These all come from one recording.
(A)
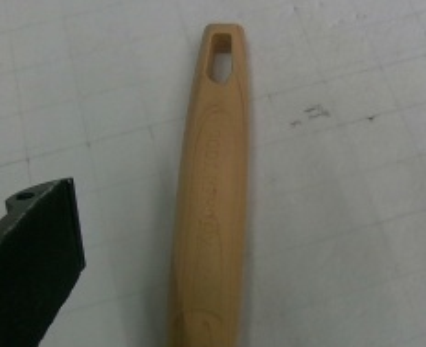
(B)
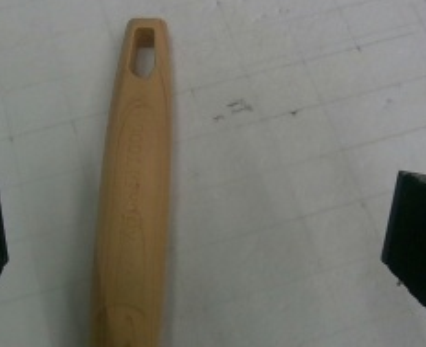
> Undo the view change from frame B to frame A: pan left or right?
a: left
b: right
b
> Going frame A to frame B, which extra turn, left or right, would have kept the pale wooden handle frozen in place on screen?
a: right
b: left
b
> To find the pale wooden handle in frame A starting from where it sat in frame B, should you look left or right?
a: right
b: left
a
